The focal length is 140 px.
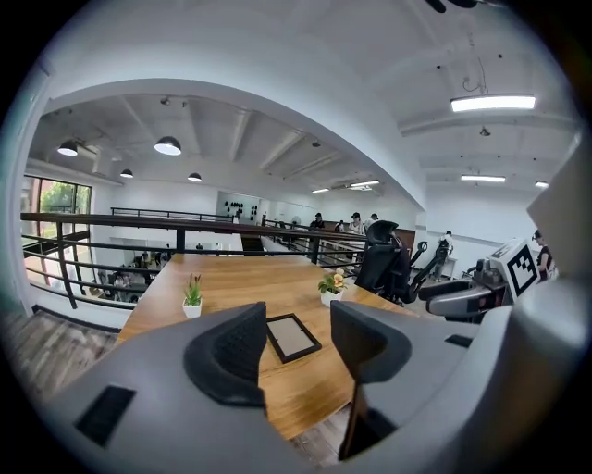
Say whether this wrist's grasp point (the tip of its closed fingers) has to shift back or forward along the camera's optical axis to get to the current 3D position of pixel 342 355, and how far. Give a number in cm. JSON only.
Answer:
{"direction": "back", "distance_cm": 4.1}

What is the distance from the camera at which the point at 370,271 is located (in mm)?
818

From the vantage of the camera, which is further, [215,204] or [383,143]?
[215,204]

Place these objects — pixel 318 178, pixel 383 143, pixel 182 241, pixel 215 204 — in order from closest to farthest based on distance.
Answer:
pixel 182 241 < pixel 383 143 < pixel 215 204 < pixel 318 178

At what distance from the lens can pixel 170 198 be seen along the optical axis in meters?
4.03

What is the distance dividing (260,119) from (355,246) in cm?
360.5

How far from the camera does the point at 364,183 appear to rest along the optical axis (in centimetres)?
461.2

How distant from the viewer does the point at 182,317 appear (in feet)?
0.99

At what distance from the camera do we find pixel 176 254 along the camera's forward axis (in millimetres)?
739

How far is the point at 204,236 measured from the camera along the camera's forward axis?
4717mm

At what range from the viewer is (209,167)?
437.0cm

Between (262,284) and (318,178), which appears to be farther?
(318,178)

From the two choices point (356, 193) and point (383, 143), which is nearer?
point (383, 143)

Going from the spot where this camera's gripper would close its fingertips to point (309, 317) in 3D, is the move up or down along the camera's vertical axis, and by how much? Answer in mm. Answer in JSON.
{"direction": "down", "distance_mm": 225}

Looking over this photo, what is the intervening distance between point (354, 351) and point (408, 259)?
2035 millimetres

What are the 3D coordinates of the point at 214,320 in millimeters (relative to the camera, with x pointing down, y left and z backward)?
(45, 43, -60)

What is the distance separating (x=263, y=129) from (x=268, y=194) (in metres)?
2.69

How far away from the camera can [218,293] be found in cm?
47.0

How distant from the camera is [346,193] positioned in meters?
5.51

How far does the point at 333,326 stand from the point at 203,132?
4904mm

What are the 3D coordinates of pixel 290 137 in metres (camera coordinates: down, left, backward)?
(-2.741, 0.151, -3.430)

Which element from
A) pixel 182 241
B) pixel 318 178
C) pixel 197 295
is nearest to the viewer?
pixel 197 295

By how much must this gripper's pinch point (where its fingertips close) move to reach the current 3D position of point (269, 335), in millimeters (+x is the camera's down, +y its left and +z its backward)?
(212, 79, -210)

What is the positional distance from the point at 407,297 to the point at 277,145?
4806 millimetres

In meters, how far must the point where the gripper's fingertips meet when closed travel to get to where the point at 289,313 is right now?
0.40

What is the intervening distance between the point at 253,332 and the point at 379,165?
2503mm

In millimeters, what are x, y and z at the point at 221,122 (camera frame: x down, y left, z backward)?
(-2876, 1903, -2722)
